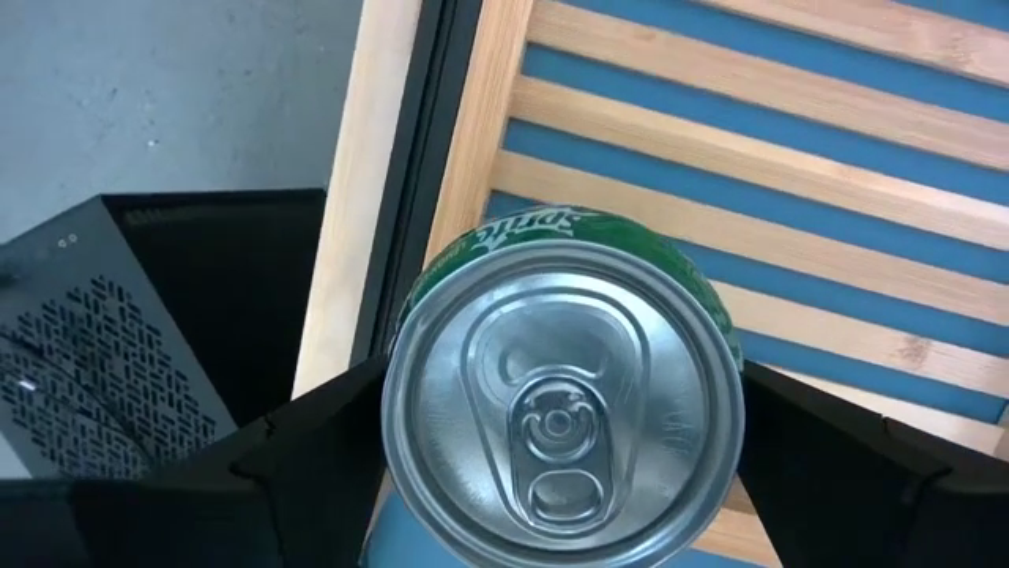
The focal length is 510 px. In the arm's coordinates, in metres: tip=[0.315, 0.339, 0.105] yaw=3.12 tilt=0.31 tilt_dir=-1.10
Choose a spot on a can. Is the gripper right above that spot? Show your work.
Can: at (562, 396)
Going straight down, the gripper lands at: (556, 377)
Error right in the image ≈ 0.003 m
Error up in the image ≈ 0.005 m (as if seen from straight overhead; perspective puts the point's pixel below the landing spot)
Image right, in the arm's axes = (cos(yaw), sin(yaw)) = (cos(3.12), sin(3.12)) = (-1.000, 0.022)
Image up, in the arm's axes = (-sin(yaw), cos(yaw)) = (-0.022, -1.000)
Move = error right · image right + error up · image up = 0.003 · (-1.000, 0.022) + 0.005 · (-0.022, -1.000) = (-0.003, -0.005) m
Goal = tip + move = (0.315, 0.339) + (-0.003, -0.005) = (0.312, 0.334) m
Length of the move = √((-0.003)² + (-0.005)²) = 0.006 m
Lined up (within 0.02 m)? 0.006 < 0.02, so yes
